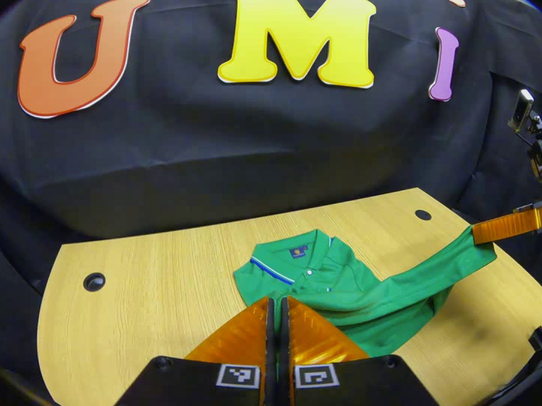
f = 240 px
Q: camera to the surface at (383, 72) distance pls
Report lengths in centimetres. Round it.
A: Its depth is about 43 cm.
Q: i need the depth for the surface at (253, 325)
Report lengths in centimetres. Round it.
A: The camera is 11 cm from the surface at (253, 325).
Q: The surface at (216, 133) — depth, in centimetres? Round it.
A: Maybe 43 cm.
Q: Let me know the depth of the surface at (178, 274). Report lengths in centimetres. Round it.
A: The depth is 41 cm.
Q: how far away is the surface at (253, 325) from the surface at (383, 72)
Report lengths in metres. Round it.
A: Around 0.59 m.
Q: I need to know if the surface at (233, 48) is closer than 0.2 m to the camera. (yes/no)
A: No
